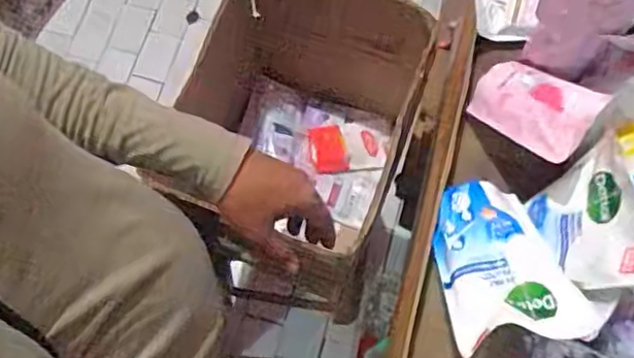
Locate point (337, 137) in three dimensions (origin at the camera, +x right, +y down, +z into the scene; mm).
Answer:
(35, -71, 1032)

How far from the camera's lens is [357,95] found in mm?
1041

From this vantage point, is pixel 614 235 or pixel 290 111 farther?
pixel 290 111

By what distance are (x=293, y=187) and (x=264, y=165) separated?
3.0 cm

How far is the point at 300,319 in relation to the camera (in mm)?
1388

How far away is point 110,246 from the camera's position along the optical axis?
36.9cm

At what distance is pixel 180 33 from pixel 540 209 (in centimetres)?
133.2

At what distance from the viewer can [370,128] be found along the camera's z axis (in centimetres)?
104.4

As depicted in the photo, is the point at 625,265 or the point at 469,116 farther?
the point at 469,116

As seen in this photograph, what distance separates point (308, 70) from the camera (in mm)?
1048

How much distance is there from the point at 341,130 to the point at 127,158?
58.6 centimetres

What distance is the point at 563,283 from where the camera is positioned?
1.862 feet

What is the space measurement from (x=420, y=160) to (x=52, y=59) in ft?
2.298

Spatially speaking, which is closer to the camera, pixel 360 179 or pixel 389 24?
pixel 389 24

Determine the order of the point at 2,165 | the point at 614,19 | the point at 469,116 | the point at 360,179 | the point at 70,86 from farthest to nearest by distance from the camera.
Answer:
the point at 360,179, the point at 469,116, the point at 614,19, the point at 70,86, the point at 2,165

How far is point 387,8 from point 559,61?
0.801 ft

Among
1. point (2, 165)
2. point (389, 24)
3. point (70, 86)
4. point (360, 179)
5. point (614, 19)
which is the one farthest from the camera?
point (360, 179)

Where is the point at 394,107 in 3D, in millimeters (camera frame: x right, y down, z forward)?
(131, -121, 1020)

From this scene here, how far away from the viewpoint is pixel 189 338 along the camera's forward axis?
1.449 feet

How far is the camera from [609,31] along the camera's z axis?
0.633 metres

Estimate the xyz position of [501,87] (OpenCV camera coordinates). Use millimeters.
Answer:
(208, -104, 682)

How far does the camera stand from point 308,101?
3.544 feet

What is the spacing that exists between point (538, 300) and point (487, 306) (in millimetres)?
47
